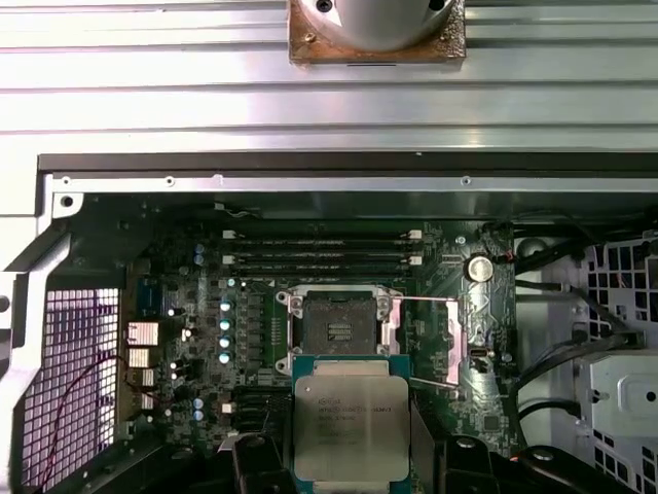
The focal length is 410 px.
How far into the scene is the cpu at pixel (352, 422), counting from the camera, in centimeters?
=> Around 15.0cm.
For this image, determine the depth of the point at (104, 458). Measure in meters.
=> Roughly 0.276m from the viewpoint.
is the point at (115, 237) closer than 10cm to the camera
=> No
